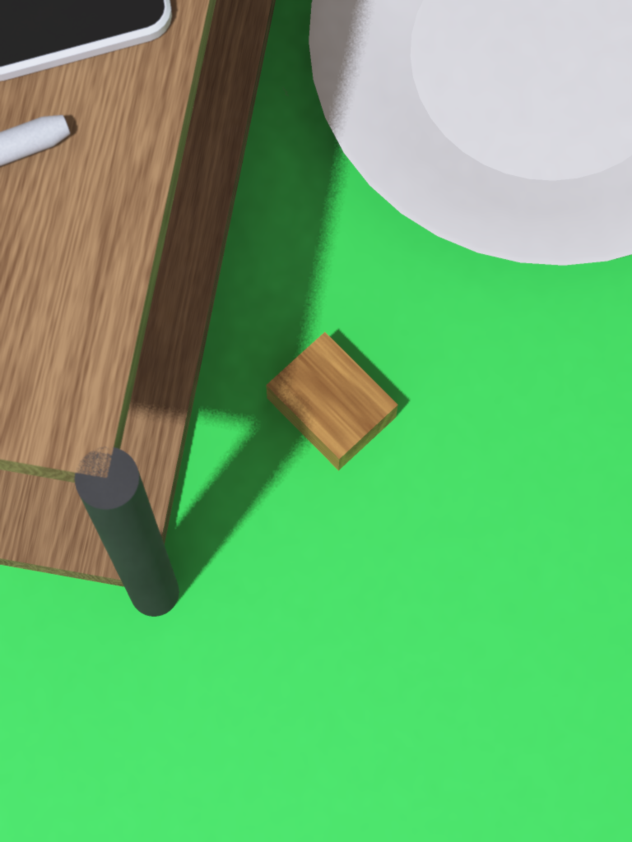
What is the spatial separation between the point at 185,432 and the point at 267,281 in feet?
0.270

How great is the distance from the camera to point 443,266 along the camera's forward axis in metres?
0.900

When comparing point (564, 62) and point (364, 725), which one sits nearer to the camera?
point (364, 725)

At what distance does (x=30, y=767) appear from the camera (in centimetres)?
83.9

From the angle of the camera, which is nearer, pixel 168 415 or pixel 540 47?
pixel 168 415

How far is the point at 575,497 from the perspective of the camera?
34.30 inches

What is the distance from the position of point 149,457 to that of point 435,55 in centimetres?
23.8

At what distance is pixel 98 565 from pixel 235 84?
0.234 metres

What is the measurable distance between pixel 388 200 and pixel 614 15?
0.149 meters

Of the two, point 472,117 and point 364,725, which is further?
point 472,117

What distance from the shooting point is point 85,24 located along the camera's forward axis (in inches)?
27.18

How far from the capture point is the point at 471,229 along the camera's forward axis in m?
0.885

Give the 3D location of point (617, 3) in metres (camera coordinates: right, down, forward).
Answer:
(0.143, -0.199, 0.931)

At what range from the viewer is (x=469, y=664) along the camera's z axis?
851mm

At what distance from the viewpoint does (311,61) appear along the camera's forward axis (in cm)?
90.4

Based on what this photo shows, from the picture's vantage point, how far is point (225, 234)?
2.938 feet

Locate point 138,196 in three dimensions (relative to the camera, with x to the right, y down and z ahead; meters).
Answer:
(-0.062, -0.078, 0.682)
